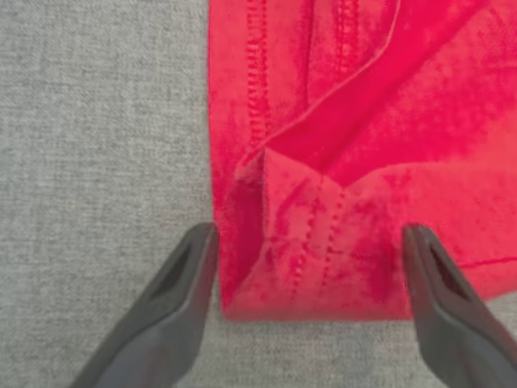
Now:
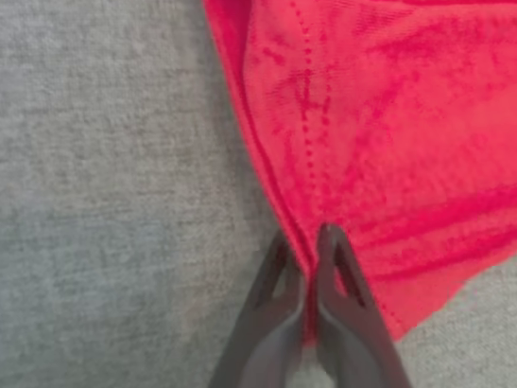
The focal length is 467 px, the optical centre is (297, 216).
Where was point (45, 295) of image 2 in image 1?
[124, 111]
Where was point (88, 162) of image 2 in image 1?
[171, 34]
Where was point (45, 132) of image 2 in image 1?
[148, 13]
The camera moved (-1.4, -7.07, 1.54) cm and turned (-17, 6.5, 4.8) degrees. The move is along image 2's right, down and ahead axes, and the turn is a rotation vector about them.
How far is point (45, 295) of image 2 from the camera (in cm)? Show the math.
In image 1: (124, 111)
Lens distortion: small
Without the rotation = (124, 111) rotated by (17, -6.5, -4.8) degrees = (18, -40)
Parallax in y = -40 - 295 = -335 px
Pixels from centre = -40 - 216 = -256 px
Depth = (focal length * move down - pixels from centre * move ahead) / parallax = (467 * (-7.07) - (-256) * 1.54) / (-335) = (-3301.69 - (-394.24)) / (-335) = -2907.45 / (-335) = 8.7 cm
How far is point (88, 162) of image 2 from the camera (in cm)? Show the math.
In image 1: (171, 34)
Lens distortion: small
Without the rotation = (171, 34) rotated by (17, -6.5, -4.8) degrees = (56, -149)
Parallax in y = -149 - 162 = -311 px
Pixels from centre = -149 - 216 = -365 px
Depth = (focal length * move down - pixels from centre * move ahead) / parallax = (467 * (-7.07) - (-365) * 1.54) / (-311) = (-3301.69 - (-562.1)) / (-311) = -2739.59 / (-311) = 8.8 cm
